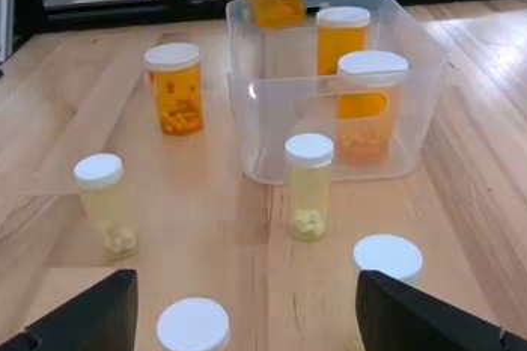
If the wrist rolled 180 degrees so the camera is upside down, would the bottle @ x=98, y=170 show up to the left or right of the white cap @ x=191, y=323?

Right.

Drawing a vertical line through the white cap @ x=191, y=323, how many of the bottle @ x=98, y=170 and the white cap @ x=191, y=323 lie strictly to its left in the picture: none or one?

One.

Making a collage where they overlap and the real depth order is kept, which of the white cap @ x=191, y=323 or the bottle @ x=98, y=170 goes in front?

The white cap.

